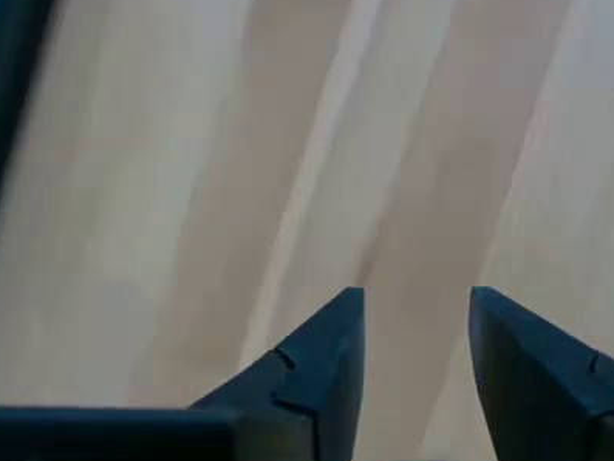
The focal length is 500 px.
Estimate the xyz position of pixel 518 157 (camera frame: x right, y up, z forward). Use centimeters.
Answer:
(9.4, 3.3, 21.3)

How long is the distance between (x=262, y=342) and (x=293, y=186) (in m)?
0.074

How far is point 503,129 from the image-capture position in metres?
0.214

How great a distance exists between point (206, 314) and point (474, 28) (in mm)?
181

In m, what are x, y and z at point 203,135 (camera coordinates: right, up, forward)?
(-0.049, 0.046, 0.246)

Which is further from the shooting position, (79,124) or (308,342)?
(79,124)

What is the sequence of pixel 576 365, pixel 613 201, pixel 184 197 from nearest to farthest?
1. pixel 576 365
2. pixel 613 201
3. pixel 184 197

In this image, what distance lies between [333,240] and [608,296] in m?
0.123

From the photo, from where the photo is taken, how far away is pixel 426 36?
0.730 feet

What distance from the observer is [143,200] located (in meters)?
0.252

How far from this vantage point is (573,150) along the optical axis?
20.8 centimetres

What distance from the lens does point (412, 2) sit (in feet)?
0.735

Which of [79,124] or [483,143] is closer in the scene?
[483,143]

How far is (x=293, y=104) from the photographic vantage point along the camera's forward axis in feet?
0.775

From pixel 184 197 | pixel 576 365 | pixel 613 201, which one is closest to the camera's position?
pixel 576 365

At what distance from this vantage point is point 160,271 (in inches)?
9.82

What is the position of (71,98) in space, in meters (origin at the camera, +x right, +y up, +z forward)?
(-0.117, 0.067, 0.261)

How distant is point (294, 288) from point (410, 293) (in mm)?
53

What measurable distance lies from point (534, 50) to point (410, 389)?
161 mm

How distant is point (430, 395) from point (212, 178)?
0.142 meters

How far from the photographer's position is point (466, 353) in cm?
21.7

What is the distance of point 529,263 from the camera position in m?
0.211

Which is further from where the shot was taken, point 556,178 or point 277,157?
point 277,157
